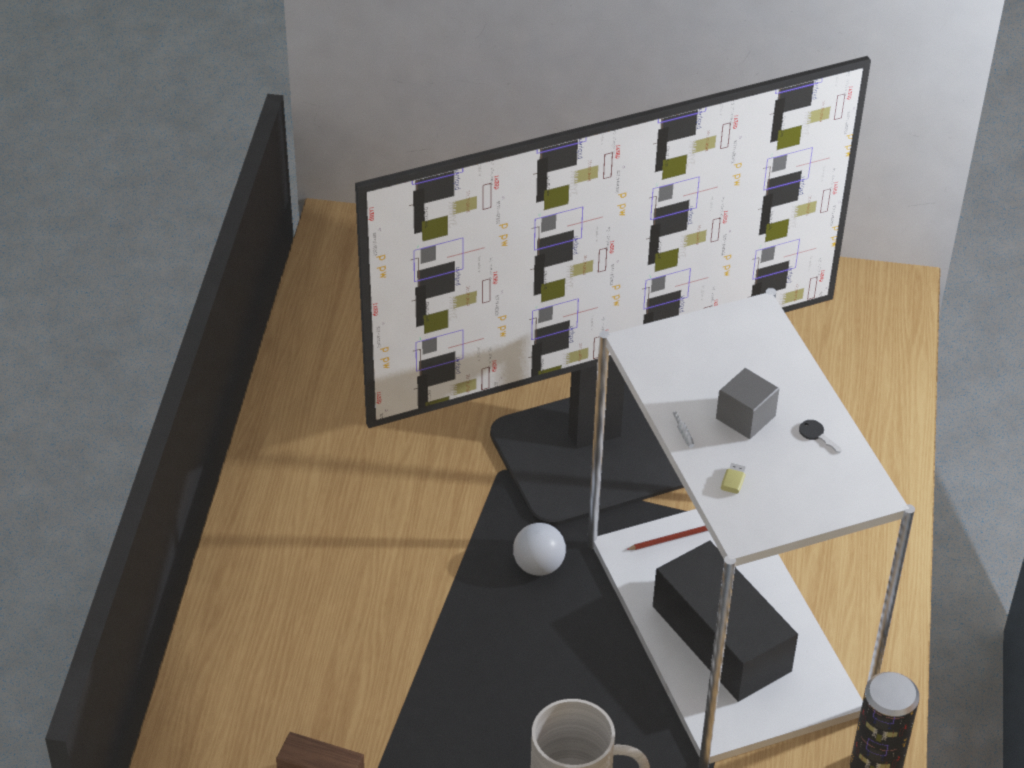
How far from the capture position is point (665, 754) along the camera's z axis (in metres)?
2.369

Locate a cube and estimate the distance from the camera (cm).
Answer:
(747, 403), 220.1 cm

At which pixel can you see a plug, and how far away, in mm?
(733, 478), 2181 mm

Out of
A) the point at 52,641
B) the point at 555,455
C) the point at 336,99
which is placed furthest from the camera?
the point at 52,641

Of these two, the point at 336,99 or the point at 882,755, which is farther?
the point at 336,99

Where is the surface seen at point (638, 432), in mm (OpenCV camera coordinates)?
(145, 55, 2661)

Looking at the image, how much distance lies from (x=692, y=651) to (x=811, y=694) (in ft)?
0.433

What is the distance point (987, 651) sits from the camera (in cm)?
336.7

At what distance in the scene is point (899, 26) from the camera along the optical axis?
8.600ft

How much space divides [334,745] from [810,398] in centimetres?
58.2

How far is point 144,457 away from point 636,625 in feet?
1.800

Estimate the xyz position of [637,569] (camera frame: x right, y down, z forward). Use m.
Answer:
(0.136, 0.201, 2.519)

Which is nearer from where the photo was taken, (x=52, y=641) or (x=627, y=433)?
(x=627, y=433)

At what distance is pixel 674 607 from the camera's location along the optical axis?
7.996ft

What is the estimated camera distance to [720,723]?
7.813 feet

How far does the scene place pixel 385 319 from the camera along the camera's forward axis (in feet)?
7.748

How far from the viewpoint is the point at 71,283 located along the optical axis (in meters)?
3.867

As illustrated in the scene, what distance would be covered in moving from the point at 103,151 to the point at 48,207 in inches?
6.56

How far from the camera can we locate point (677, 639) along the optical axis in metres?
2.455
